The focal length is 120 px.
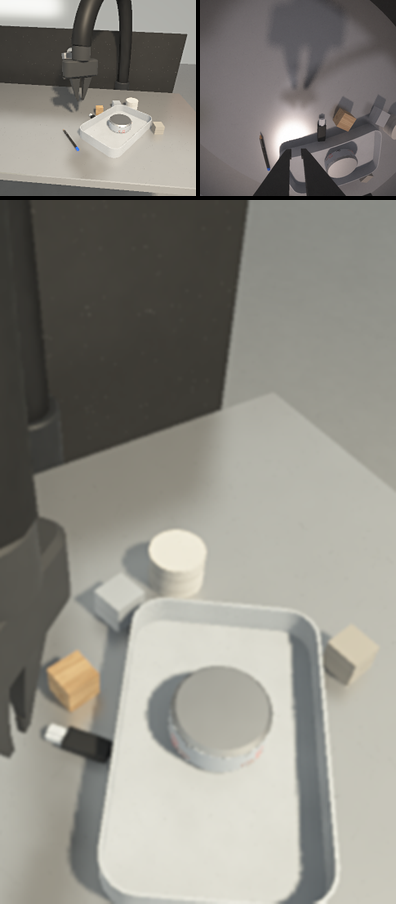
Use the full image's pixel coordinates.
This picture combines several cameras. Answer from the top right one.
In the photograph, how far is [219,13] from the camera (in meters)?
0.181

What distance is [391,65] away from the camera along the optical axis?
21.0cm

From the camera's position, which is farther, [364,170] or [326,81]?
[364,170]

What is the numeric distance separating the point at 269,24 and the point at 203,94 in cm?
23.6

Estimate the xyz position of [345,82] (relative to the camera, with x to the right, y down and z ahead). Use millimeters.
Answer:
(98, -30, 224)

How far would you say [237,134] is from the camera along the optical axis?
0.845 ft

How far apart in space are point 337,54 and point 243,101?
0.219 m

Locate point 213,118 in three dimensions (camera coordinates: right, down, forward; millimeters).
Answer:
(-224, 56, 248)

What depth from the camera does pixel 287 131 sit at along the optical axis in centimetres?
25.2

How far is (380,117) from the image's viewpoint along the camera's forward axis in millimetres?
208

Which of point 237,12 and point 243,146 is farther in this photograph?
point 243,146

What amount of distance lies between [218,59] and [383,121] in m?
0.400

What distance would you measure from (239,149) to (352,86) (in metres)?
0.324

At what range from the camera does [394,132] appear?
20.9cm

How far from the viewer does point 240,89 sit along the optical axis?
228 millimetres

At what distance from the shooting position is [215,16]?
0.598 feet

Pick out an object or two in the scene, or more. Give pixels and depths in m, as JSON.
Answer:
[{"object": "pencil", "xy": [264, 152], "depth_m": 0.259}, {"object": "can", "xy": [340, 163], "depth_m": 0.232}, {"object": "block", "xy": [366, 178], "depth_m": 0.260}, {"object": "cylinder", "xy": [395, 126], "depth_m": 0.205}, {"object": "tray", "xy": [359, 146], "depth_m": 0.261}, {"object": "plug", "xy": [321, 130], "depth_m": 0.237}]
